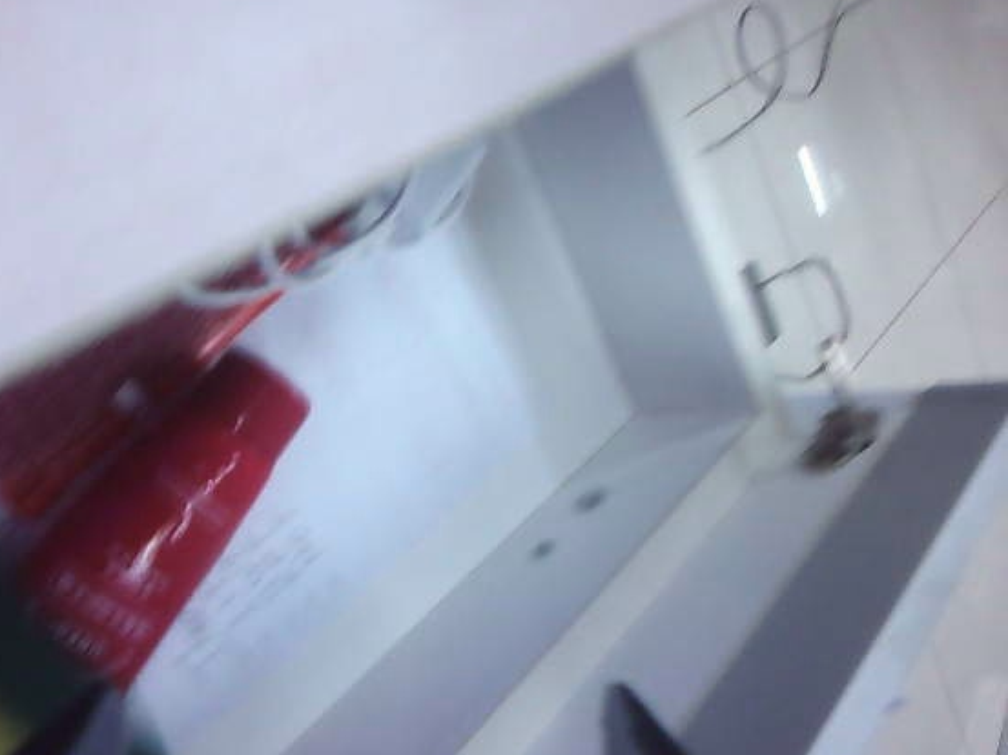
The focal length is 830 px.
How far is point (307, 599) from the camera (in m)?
0.278
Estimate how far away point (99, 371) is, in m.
0.233
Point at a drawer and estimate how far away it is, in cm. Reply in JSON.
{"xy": [607, 526], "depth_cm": 31.7}
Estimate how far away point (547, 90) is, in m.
0.124
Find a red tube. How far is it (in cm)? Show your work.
Location: (159, 518)
Edge pixels: (62, 642), (256, 360)
Apparent size = sqrt((256 - 62)^2 + (642 - 360)^2) = 342 px
True size: about 9.0 cm
Distance = focal length * true size / apparent size = 830 * 9.0 / 342 = 21.8 cm
